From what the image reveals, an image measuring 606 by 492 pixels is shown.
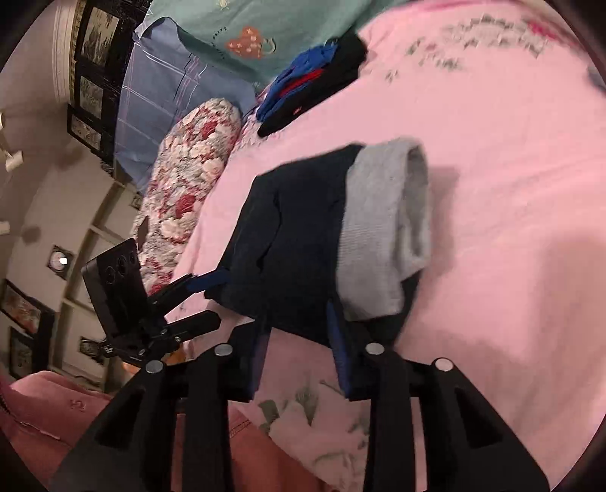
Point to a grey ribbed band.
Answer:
(382, 227)

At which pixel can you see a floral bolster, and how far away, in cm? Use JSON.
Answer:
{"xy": [189, 181], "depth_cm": 62.7}

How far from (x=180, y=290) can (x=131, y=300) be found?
63mm

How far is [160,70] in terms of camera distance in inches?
24.08

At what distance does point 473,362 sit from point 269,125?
1.821 feet

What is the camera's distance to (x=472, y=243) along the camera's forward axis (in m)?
0.12

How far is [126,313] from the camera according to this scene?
0.597ft

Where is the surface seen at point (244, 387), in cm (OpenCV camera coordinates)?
(-1.9, 4.7, 6.6)

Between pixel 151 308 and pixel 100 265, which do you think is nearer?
pixel 100 265

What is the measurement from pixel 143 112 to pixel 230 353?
1.33 meters

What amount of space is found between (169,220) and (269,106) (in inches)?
16.25

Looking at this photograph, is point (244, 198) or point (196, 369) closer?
point (196, 369)

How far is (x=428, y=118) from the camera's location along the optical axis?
0.635 feet

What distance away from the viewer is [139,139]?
1.07m

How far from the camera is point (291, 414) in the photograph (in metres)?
0.13

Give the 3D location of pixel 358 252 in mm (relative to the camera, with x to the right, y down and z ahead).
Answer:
(28, 3, 109)

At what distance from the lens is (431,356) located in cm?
10.1

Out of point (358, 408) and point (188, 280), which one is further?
point (188, 280)

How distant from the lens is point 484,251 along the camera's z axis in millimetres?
109

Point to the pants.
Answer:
[295,227]
